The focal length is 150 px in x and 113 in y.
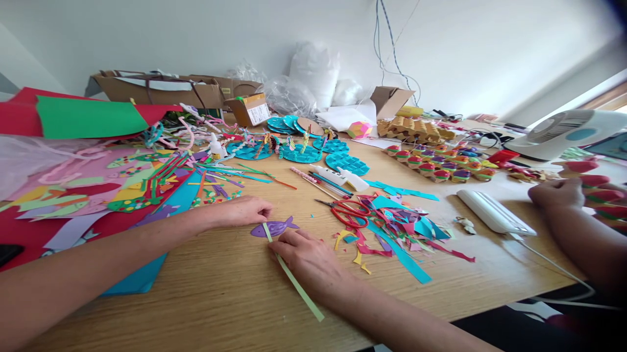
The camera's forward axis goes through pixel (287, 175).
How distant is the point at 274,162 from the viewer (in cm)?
46.0

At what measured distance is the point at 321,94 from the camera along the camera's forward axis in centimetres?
81.4

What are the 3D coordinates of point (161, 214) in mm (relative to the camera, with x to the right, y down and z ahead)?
(-226, 93, 276)

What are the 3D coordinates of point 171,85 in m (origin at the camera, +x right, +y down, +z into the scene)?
(-0.346, -0.362, 0.462)

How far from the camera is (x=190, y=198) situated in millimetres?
316

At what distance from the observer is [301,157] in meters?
0.476

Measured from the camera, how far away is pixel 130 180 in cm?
33.1

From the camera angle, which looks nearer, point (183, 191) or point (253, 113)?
point (183, 191)

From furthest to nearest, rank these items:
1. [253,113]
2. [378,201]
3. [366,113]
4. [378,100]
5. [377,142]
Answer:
[378,100]
[366,113]
[377,142]
[253,113]
[378,201]

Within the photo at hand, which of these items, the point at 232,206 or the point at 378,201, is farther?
the point at 378,201

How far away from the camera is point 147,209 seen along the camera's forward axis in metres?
0.280

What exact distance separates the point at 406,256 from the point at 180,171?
515 millimetres

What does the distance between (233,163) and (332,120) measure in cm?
55.4

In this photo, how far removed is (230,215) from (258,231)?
95mm

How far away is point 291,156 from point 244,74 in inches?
26.60

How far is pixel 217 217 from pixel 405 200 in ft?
1.407

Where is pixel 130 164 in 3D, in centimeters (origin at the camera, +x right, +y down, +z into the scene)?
(-36.7, -3.5, 36.1)

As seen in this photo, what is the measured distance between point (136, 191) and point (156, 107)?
0.353 m

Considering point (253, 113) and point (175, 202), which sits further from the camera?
point (253, 113)

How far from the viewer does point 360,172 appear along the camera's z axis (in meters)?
0.455

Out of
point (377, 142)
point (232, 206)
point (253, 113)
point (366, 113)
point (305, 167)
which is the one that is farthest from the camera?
point (366, 113)

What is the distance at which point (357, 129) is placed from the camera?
63.2cm

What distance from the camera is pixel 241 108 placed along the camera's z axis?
57.4 cm
